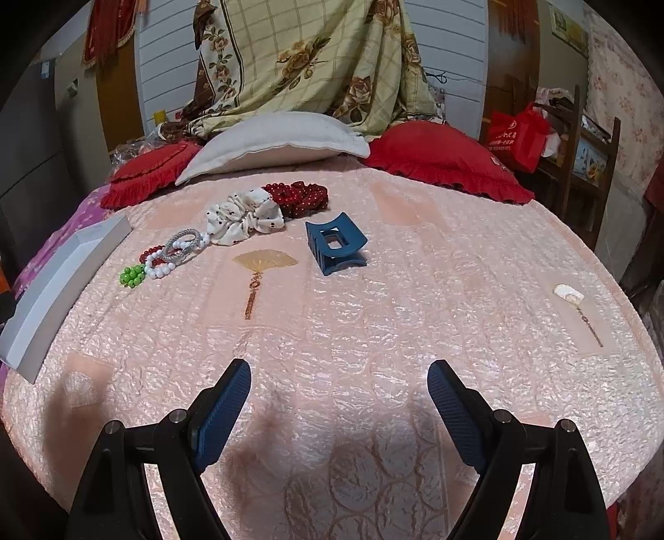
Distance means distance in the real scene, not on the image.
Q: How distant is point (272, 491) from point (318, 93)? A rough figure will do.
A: 40 inches
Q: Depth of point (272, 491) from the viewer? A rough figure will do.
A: 5 inches
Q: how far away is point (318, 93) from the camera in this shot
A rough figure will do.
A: 28 inches
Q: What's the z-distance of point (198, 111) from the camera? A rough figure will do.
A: 31 inches
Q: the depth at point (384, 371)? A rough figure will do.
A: 7 inches
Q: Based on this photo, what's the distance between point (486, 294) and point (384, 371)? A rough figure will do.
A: 6 inches
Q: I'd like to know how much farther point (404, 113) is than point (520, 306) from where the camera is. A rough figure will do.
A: 25 inches
